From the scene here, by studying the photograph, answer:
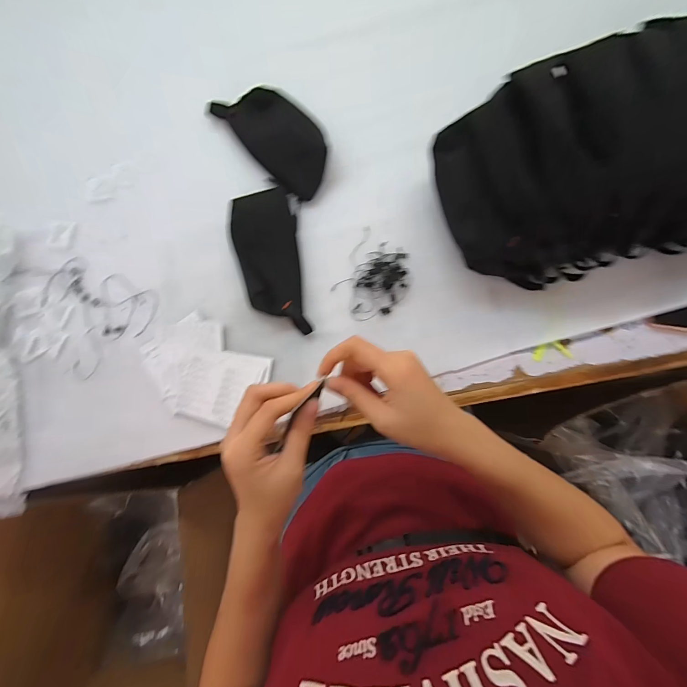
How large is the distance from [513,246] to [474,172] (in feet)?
0.33

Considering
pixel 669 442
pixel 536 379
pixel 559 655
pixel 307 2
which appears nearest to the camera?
pixel 559 655

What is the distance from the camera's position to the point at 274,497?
0.26 m

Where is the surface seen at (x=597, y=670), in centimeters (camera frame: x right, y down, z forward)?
(14.1, 18.2, 18.0)

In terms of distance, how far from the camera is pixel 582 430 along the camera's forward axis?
76.5 cm

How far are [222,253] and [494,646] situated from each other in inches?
19.92

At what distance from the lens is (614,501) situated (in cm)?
73.7

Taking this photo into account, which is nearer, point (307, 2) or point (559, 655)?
point (559, 655)

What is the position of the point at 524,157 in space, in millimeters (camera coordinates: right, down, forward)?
(194, -200, 348)

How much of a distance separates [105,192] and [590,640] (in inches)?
29.50

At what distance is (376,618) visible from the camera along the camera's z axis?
23.6 cm

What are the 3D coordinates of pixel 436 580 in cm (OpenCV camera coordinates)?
(7.3, 18.5, 25.3)

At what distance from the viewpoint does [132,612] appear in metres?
1.02

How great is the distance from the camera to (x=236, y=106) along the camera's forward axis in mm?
500

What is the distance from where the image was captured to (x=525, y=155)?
34.7 centimetres

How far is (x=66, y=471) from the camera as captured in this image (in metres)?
0.48

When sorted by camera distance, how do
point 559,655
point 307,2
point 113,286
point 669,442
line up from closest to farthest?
point 559,655
point 113,286
point 307,2
point 669,442

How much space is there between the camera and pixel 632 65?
31.3cm

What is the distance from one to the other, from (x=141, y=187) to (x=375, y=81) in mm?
583

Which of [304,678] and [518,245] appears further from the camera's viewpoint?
[518,245]

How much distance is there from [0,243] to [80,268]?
125 millimetres

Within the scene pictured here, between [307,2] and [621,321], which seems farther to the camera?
[307,2]

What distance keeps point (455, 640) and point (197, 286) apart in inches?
19.23
